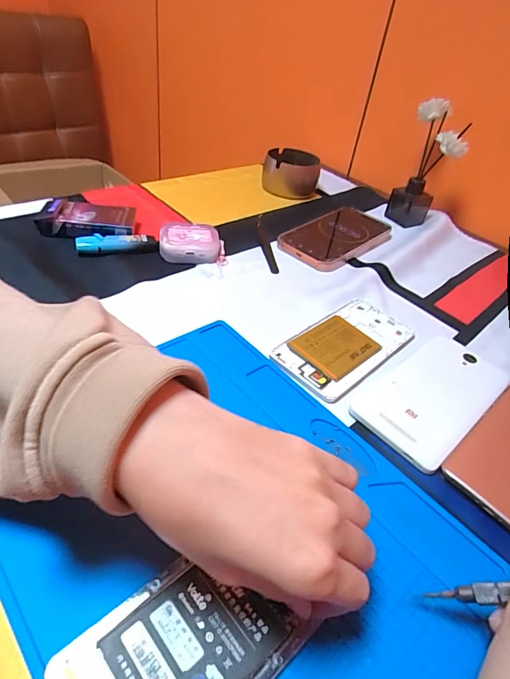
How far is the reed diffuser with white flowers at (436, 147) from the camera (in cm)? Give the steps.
Opposite edges: (447, 99), (406, 228)
Real size parallel to the image plane ≈ 18.9 cm
Size in pixels = √((447 - 406)² + (228 - 99)²) = 135 px
Focal length ≈ 430 px
Distance = focal length × real size / size in pixels = 430 × 18.9 / 135 = 60.2 cm
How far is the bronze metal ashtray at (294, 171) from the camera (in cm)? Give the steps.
Opposite edges: (261, 174), (319, 174)
Real size parallel to the image plane ≈ 9.0 cm
Size in pixels = 319 - 261 = 58 px
Distance = focal length × real size / size in pixels = 430 × 9.0 / 58 = 66.7 cm
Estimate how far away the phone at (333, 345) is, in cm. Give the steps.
Opposite edges: (296, 381), (382, 311)
Real size parallel to the image plane ≈ 10.1 cm
Size in pixels = √((382 - 296)² + (381 - 311)²) = 111 px
Distance = focal length × real size / size in pixels = 430 × 10.1 / 111 = 39.1 cm
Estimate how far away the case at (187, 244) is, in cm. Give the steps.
Opposite edges: (158, 244), (223, 245)
Real size parallel to the image plane ≈ 7.2 cm
Size in pixels = √((223 - 158)² + (245 - 244)²) = 65 px
Distance = focal length × real size / size in pixels = 430 × 7.2 / 65 = 47.6 cm
